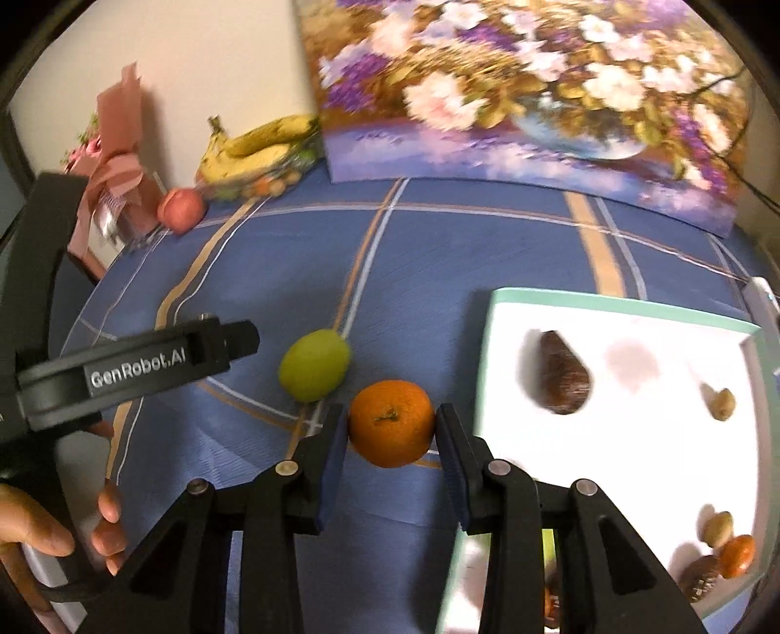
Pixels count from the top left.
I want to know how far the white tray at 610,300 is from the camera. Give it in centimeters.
Its depth is about 16.0 centimeters.
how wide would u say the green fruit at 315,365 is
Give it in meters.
Close to 0.049 meters.
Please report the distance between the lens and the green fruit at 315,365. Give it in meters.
0.173 meters, roughly.
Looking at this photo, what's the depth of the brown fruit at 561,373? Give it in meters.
Approximately 0.143 meters.
